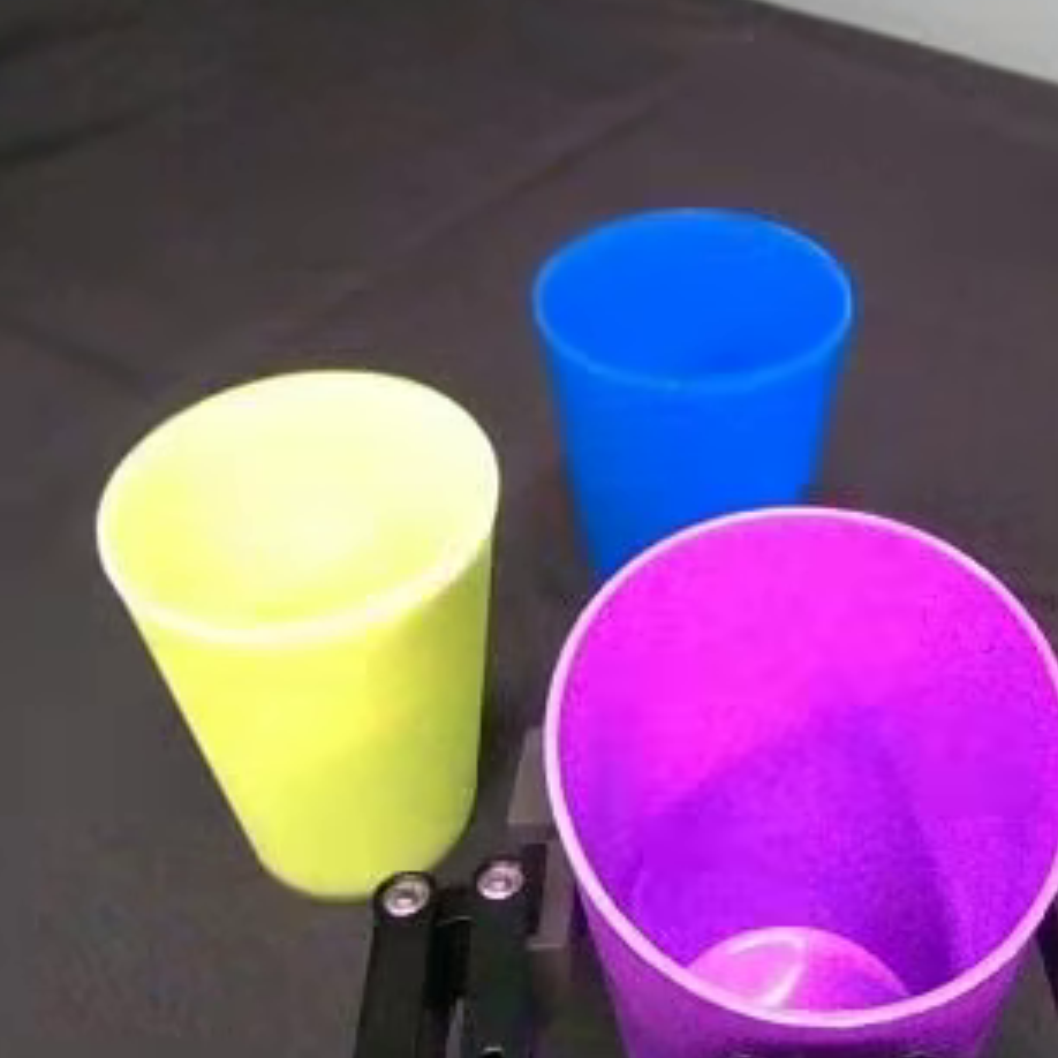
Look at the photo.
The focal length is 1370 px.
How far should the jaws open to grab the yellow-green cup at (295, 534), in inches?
2.1
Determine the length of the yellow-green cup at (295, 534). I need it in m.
0.092
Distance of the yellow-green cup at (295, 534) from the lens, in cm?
25.3
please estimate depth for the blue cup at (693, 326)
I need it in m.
0.313
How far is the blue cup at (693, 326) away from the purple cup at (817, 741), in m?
0.141
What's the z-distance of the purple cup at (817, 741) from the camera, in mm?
186
